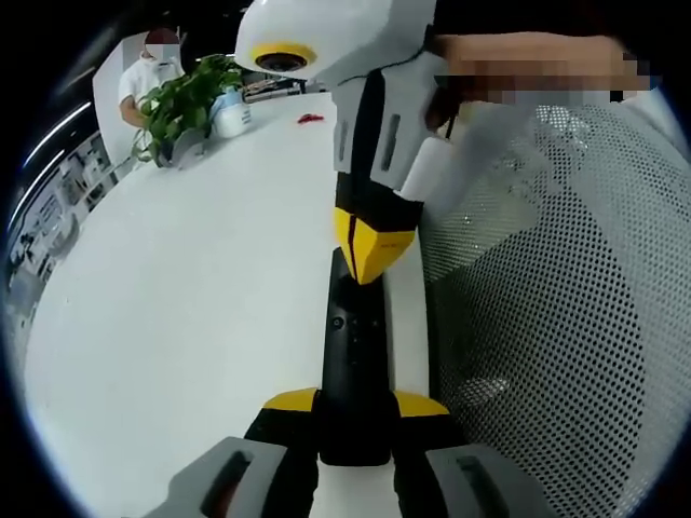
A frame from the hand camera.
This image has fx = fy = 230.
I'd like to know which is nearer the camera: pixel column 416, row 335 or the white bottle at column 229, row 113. pixel column 416, row 335
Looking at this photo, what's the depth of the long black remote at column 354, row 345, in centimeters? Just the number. 13.4
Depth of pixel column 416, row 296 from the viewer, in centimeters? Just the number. 16.6
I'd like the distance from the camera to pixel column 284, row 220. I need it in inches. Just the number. 8.8
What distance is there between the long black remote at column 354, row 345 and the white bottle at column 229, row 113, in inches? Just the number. 24.9
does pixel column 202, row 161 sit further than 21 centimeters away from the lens yes
